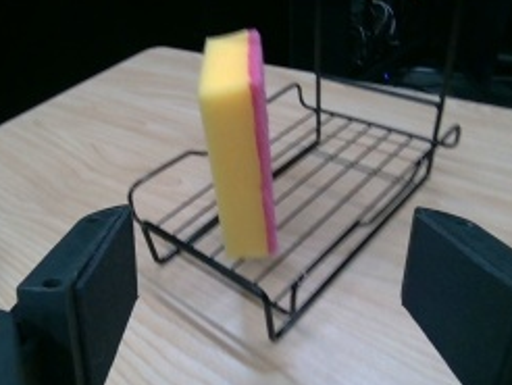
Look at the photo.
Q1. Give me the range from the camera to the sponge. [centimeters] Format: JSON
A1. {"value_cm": 20.2}

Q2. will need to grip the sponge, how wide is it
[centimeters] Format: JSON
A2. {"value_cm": 2.8}

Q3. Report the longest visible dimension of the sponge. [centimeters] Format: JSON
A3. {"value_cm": 12.4}

